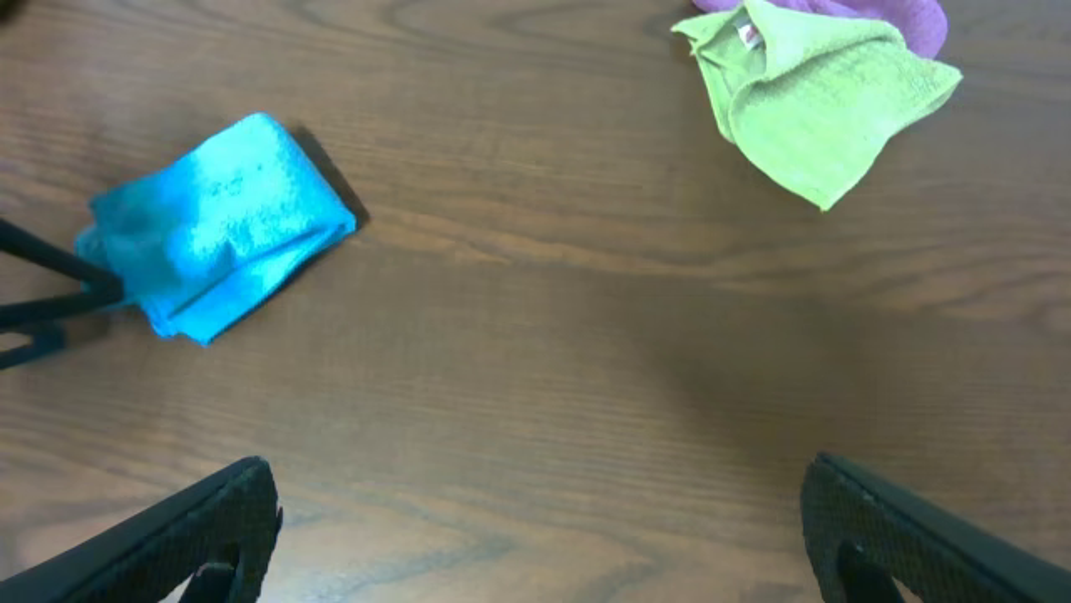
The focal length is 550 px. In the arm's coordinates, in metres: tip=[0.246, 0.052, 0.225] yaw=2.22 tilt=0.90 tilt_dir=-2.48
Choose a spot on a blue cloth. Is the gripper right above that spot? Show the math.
Blue cloth: pixel (206, 231)
Where the gripper would land: (537, 551)
Gap right in the image ≈ -0.211 m
Gap up in the image ≈ 0.179 m
Image right, in the arm's axes = (cos(yaw), sin(yaw)) = (cos(2.22), sin(2.22)) = (-0.605, 0.797)
Image up, in the arm's axes = (-sin(yaw), cos(yaw)) = (-0.797, -0.605)
Move = gap right · image right + gap up · image up = -0.211 · (-0.605, 0.797) + 0.179 · (-0.797, -0.605) = (-0.015, -0.276) m
New position = tip + move = (0.246, 0.052) + (-0.015, -0.276) = (0.231, -0.224) m
Length of the move = √((-0.015)² + (-0.276)²) = 0.276 m
Lined up (within 0.02 m)? 0.276 ≥ 0.02, so no
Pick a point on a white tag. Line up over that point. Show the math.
White tag: pixel (748, 34)
Where the gripper would land: (537, 551)
Gap right in the image ≈ 0.156 m
Gap up in the image ≈ 0.350 m
Image right, in the arm's axes = (cos(yaw), sin(yaw)) = (cos(2.22), sin(2.22)) = (-0.605, 0.797)
Image up, in the arm's axes = (-sin(yaw), cos(yaw)) = (-0.797, -0.605)
Move = gap right · image right + gap up · image up = 0.156 · (-0.605, 0.797) + 0.350 · (-0.797, -0.605) = (-0.373, -0.087) m
New position = tip + move = (0.246, 0.052) + (-0.373, -0.087) = (-0.127, -0.035) m
Length of the move = √((-0.373)² + (-0.087)²) = 0.383 m
Already lined up (within 0.02 m)? 0.383 ≥ 0.02, so no
